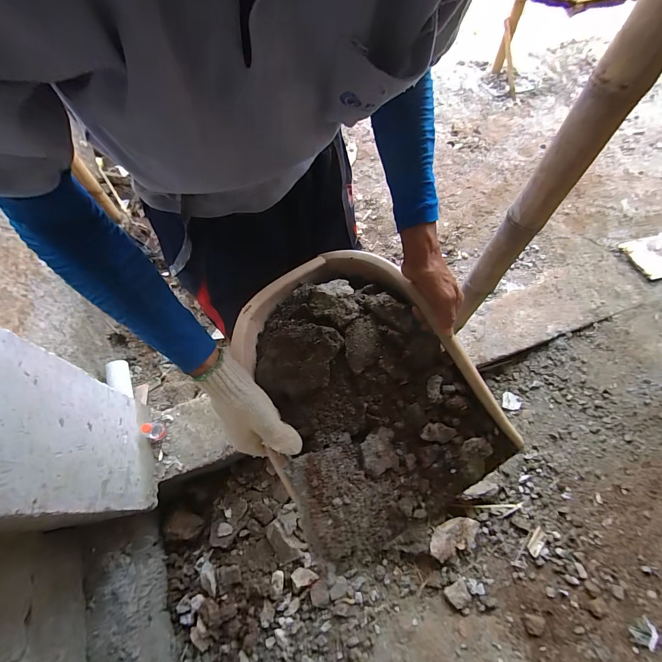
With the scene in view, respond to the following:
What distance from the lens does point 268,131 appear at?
0.31 m

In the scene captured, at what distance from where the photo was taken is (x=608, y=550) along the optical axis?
1.03 meters

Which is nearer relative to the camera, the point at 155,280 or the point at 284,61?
the point at 284,61

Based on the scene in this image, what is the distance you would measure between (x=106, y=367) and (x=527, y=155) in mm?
2482

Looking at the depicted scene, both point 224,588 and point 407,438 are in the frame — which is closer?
point 407,438

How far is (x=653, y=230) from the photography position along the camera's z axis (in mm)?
1641

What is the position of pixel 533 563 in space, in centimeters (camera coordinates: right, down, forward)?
(63.8, 73.2, 102.2)

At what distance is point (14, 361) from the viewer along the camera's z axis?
0.66 meters

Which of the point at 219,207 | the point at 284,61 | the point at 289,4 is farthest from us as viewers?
the point at 219,207

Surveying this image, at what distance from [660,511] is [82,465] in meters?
1.74

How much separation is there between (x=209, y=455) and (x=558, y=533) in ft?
3.87

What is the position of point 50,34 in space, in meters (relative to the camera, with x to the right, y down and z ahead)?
(-0.129, -0.136, 0.149)

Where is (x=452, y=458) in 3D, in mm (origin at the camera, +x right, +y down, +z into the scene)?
(179, 188, 480)

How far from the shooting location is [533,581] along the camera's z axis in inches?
39.52

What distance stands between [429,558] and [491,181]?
182.2 cm

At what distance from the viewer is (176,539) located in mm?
1182

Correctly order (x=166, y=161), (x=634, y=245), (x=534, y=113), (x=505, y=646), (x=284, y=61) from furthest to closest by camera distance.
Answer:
(x=534, y=113)
(x=634, y=245)
(x=505, y=646)
(x=166, y=161)
(x=284, y=61)

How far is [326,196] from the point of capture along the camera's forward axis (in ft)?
1.95

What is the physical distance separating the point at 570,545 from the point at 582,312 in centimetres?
87.6

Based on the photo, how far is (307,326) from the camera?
1.703 ft

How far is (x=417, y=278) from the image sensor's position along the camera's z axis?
0.45 metres

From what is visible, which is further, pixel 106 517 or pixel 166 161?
pixel 106 517

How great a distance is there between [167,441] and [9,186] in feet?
3.55
